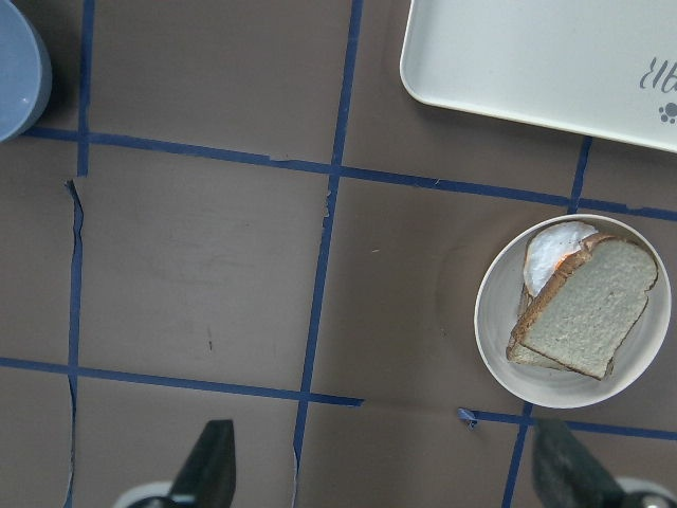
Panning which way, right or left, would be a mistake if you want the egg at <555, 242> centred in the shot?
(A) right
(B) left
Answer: B
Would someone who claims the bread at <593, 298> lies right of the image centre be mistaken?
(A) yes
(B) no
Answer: B
